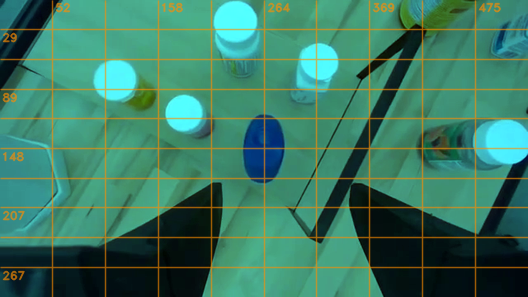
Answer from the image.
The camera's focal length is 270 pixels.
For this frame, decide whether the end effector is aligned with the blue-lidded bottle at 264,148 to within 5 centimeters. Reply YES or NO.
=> YES
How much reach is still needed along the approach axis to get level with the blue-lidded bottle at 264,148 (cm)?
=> roughly 14.5 centimeters
